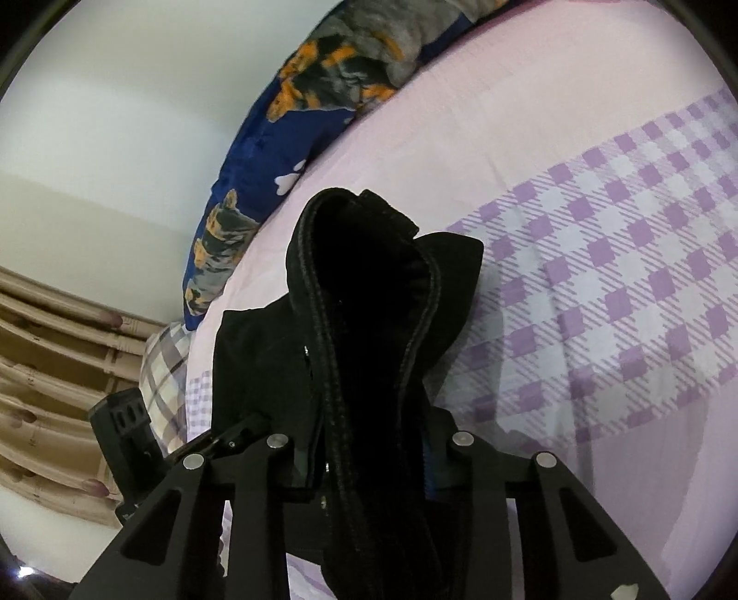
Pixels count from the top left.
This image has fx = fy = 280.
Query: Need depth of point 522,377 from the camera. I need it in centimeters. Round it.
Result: 11
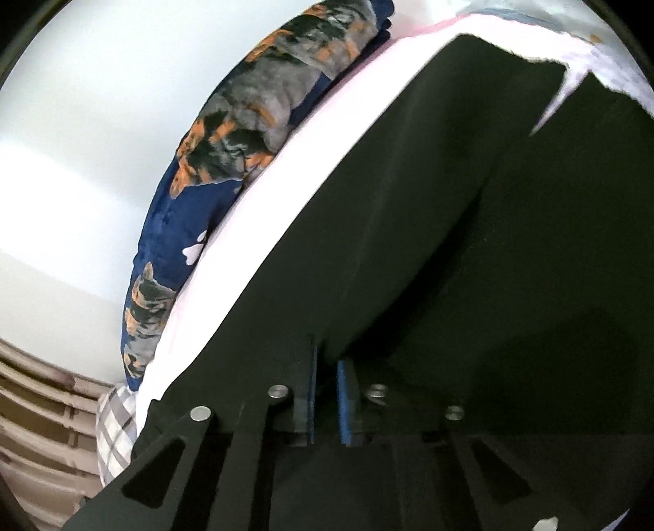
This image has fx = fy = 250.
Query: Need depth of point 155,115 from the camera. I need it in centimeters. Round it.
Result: 31
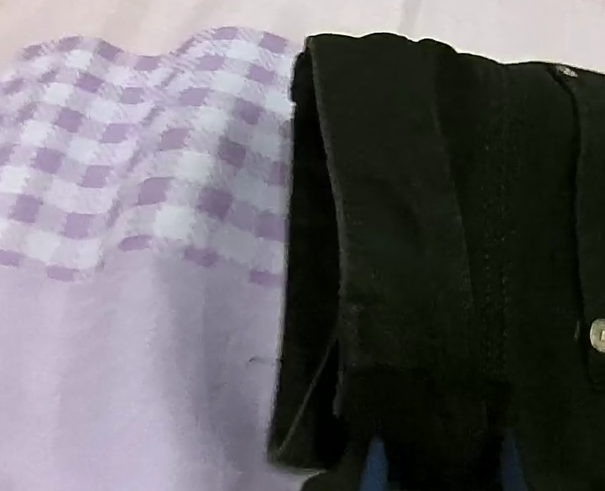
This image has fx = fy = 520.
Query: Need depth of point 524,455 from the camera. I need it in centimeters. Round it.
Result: 9
